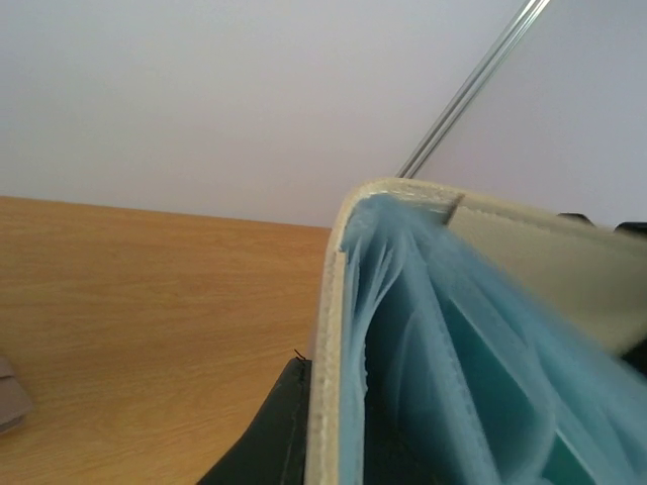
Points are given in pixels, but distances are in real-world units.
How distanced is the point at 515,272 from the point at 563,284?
0.77 inches

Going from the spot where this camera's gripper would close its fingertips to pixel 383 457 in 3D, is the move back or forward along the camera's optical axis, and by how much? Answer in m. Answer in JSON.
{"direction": "back", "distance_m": 0.040}

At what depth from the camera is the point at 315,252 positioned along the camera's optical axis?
2.848 ft

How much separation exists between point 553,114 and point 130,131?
75.7cm

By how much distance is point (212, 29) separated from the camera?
53.3cm

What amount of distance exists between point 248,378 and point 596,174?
0.690 meters

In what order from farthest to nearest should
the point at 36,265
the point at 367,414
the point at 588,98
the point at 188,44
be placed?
the point at 588,98 → the point at 188,44 → the point at 36,265 → the point at 367,414

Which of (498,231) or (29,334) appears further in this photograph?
(29,334)

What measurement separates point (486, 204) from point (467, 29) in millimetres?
788

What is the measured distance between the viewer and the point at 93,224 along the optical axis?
0.588 metres

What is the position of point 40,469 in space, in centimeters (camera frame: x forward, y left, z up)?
(34.4, 24.5, -20.1)

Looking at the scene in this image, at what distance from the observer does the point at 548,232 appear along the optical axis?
0.414 feet

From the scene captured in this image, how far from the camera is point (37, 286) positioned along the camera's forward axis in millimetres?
468

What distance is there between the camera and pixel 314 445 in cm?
6.4

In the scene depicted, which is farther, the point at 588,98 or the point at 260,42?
the point at 588,98

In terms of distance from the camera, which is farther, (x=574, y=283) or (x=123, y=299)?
(x=123, y=299)

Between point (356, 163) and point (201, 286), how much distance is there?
1.456 ft

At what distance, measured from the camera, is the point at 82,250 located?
0.544 m

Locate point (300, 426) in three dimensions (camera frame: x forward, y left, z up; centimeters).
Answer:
(6.5, 0.3, -3.1)

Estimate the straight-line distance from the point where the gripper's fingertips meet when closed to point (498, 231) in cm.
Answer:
7.4

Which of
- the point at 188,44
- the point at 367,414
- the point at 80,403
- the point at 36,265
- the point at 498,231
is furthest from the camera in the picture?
the point at 188,44

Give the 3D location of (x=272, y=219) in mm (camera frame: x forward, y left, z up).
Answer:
(866, 105, 44)

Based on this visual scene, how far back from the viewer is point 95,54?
0.483 meters

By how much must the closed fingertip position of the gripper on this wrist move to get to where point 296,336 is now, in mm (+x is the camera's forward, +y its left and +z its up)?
(541, 39, -122)

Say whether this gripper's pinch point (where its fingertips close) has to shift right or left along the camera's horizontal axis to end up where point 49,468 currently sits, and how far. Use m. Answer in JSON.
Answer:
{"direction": "left", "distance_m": 0.240}

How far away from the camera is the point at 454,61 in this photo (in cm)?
80.4

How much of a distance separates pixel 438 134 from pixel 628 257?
837mm
